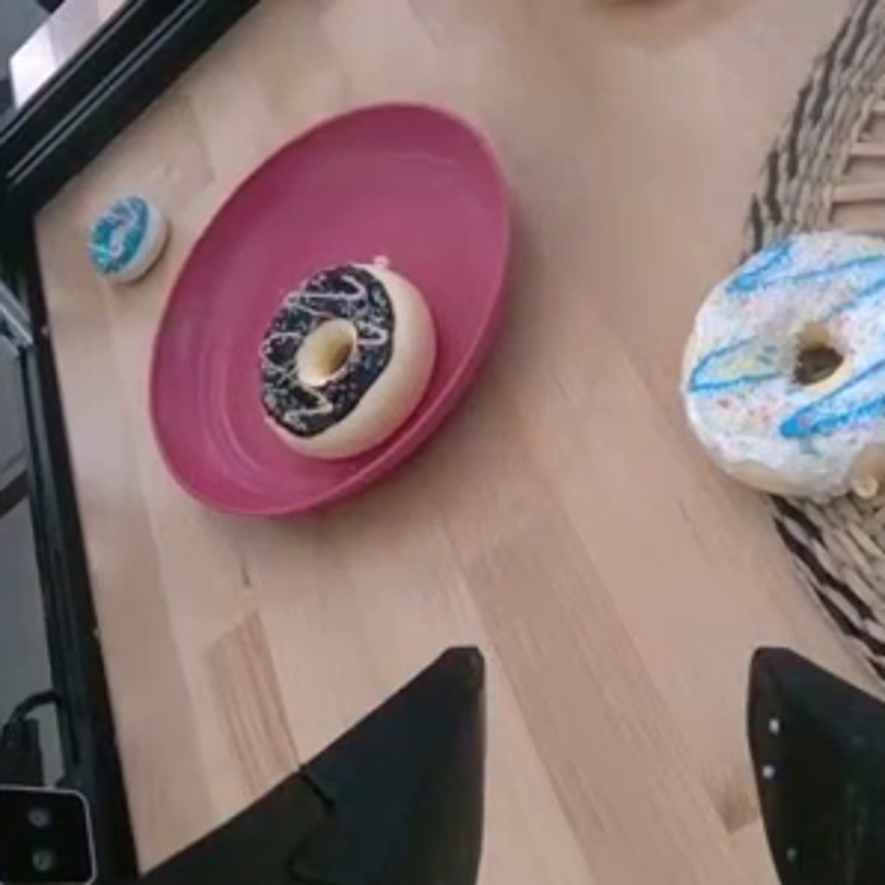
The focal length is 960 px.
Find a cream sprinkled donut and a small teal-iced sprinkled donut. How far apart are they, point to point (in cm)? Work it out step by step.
Cream sprinkled donut: pixel (824, 366), depth ≈ 30.2 cm
Small teal-iced sprinkled donut: pixel (129, 227), depth ≈ 53.5 cm
Difference across the image ≈ 34.4 cm
Depth difference = 53.5 - 30.2 = 23.3 cm
Total distance = √(difference across the image² + depth difference²) = √(34.4² + 23.3²) = 41.5 cm
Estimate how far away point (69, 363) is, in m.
0.55
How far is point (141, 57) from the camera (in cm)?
59.9
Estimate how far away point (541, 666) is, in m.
0.34
